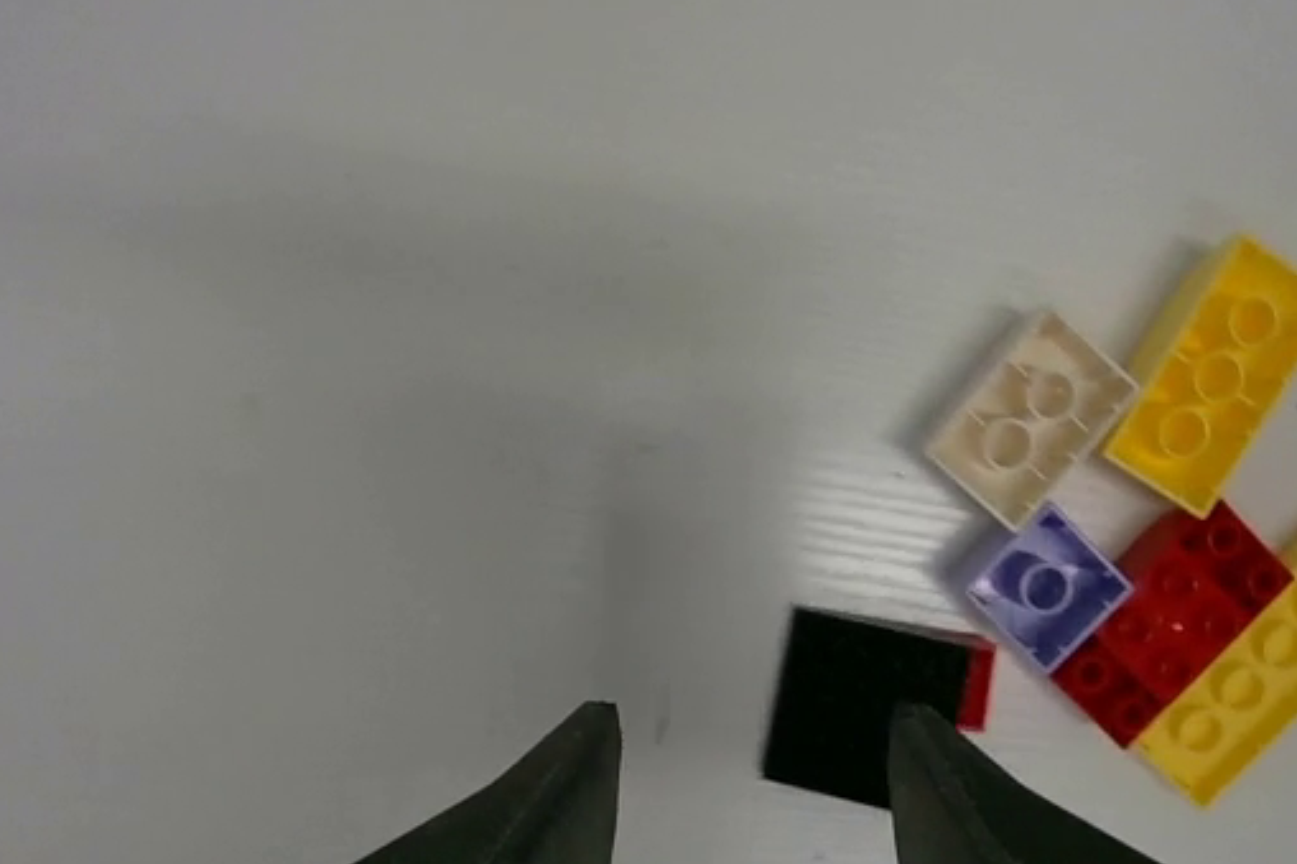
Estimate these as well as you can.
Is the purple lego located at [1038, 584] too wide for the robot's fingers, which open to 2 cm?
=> Yes
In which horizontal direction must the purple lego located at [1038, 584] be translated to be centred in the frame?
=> Left
